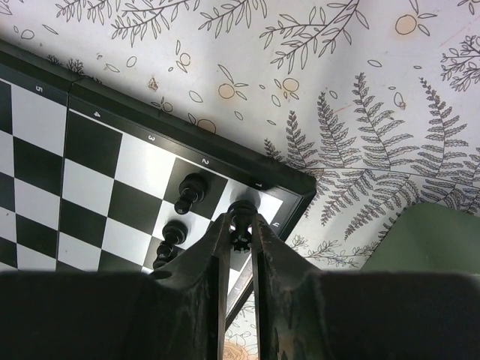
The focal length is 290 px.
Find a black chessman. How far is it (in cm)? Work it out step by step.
Position in the image: (193, 187)
Edge pixels: (179, 185), (198, 202)
Apparent span = sqrt((198 - 179)**2 + (202 - 185)**2) = 25 px
True span ~ 1.4 cm
Distance = focal length * true span / apparent span = 290 * 1.4 / 25 = 16.2 cm
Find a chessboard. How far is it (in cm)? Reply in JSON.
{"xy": [95, 163], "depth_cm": 17.2}
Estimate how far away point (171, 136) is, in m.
0.16
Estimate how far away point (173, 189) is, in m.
0.17
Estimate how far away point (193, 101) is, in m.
0.16
